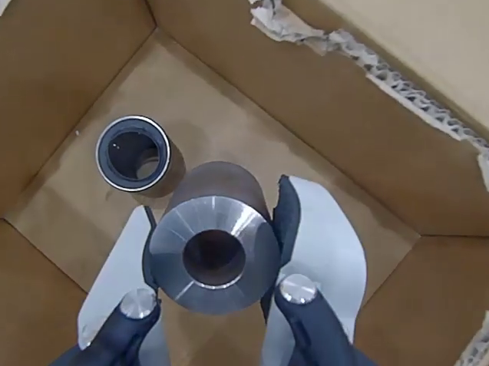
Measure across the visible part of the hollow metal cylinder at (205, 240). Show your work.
True size ≈ 3.5 cm
Opposite edges: (150, 257), (270, 222)
Size in pixels = √((270 - 150)² + (257 - 222)²) = 125 px
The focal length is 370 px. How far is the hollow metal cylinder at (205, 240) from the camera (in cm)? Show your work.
Depth = focal length · true size / size in pixels = 370 · 3.5 / 125 = 10.4 cm
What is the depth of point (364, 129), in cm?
20.8
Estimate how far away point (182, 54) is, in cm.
31.6
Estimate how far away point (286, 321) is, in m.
0.085
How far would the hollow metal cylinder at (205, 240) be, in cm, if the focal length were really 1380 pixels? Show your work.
Depth = focal length · true size / size in pixels = 1380 · 3.5 / 125 = 38.6 cm
